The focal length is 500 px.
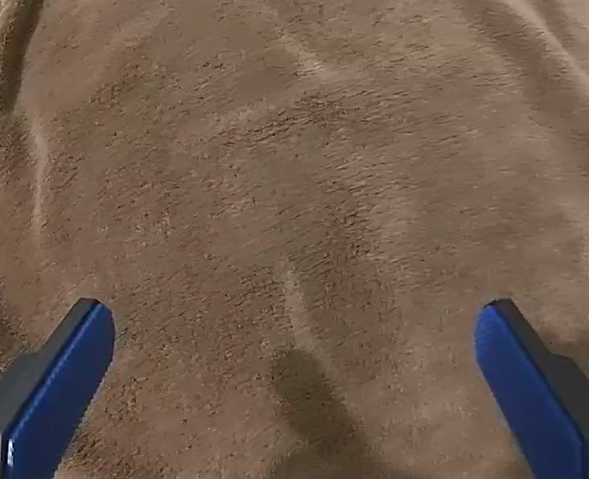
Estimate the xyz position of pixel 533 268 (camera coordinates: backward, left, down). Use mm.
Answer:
(-181, -94, 14)

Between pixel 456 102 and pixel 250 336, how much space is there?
130mm

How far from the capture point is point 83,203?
0.638 feet

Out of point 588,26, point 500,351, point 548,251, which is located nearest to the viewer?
point 500,351

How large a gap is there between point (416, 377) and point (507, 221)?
0.071m

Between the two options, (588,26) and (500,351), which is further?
(588,26)

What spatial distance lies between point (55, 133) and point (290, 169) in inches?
4.33

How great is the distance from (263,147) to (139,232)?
6.1 centimetres

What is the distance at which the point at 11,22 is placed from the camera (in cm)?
21.6

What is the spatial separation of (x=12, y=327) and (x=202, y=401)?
0.279 ft

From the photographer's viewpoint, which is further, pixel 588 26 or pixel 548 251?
pixel 588 26

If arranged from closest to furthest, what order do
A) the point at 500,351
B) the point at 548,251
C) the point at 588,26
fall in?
the point at 500,351 → the point at 548,251 → the point at 588,26

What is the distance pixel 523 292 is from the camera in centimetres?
17.8

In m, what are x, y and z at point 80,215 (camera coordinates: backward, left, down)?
(-0.193, 0.089, -0.008)

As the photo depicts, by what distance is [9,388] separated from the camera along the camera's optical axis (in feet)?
0.253

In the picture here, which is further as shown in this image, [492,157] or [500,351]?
[492,157]

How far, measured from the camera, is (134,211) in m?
0.193

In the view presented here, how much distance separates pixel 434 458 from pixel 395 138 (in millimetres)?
127

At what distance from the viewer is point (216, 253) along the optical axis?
0.615 feet

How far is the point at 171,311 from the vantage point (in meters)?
0.181

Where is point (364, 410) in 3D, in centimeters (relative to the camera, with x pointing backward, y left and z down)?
(-16.9, -2.4, 6.1)

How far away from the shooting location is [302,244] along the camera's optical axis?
0.187 m

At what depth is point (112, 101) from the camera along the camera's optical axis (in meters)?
0.208
